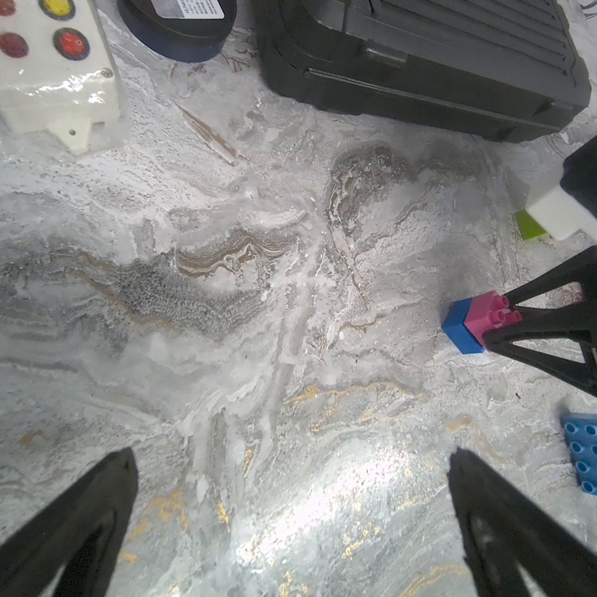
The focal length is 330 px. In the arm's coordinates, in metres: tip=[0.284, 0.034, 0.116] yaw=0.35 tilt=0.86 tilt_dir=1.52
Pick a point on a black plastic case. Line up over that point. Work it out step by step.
Black plastic case: at (417, 62)
Going straight down, the gripper lands at: (214, 433)
Error right in the image ≈ 0.119 m
Error up in the image ≈ 0.235 m
Image right, in the arm's axes = (cos(yaw), sin(yaw)) = (cos(0.35), sin(0.35)) = (0.939, 0.343)
Image up, in the arm's axes = (-sin(yaw), cos(yaw)) = (-0.343, 0.939)
Move = error right × image right + error up × image up = 0.119 × (0.939, 0.343) + 0.235 × (-0.343, 0.939) = (0.031, 0.261) m
Goal = tip + move = (0.284, 0.034) + (0.031, 0.261) = (0.315, 0.295) m
Distance to move = √(0.031² + 0.261²) = 0.263 m
Lined up before moving (within 0.02 m)? 0.263 ≥ 0.02, so no
